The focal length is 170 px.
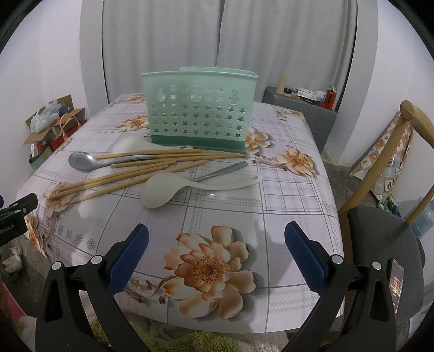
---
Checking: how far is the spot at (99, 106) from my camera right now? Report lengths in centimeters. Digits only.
106.9
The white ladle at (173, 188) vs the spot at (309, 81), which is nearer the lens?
white ladle at (173, 188)
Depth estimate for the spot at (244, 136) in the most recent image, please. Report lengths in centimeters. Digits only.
28.9
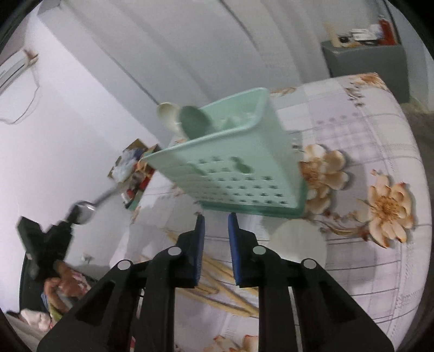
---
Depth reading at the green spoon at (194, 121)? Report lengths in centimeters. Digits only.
14.5
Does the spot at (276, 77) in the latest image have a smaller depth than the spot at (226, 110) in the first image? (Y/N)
N
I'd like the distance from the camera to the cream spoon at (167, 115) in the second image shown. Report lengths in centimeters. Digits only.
23.5
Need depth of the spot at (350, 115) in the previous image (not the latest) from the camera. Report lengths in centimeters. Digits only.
92.7
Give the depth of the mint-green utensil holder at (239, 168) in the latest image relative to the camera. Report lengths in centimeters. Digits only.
14.9
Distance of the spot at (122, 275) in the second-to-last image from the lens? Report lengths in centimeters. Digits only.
6.3
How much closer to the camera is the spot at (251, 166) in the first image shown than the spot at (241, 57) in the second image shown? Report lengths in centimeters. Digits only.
58.6
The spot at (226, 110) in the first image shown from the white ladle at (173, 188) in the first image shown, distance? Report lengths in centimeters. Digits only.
15.1
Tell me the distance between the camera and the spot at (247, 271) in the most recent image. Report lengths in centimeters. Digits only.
6.8
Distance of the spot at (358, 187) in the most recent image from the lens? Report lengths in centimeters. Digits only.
15.0
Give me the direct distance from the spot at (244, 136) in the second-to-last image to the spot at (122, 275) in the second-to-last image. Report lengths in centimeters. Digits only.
27.5
